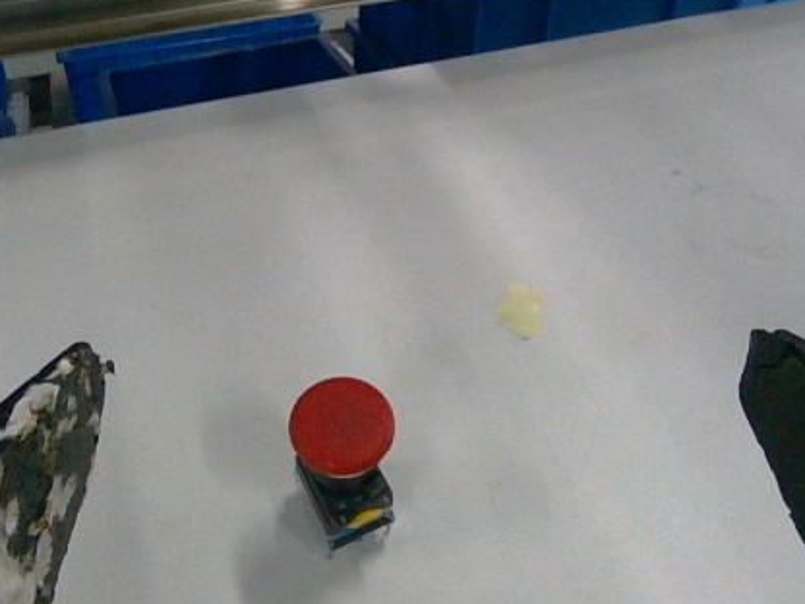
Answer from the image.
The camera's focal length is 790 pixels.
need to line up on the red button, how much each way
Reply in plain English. 1.7 cm left and 14.0 cm down in the end effector's frame.
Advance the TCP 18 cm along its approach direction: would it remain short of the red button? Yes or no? no
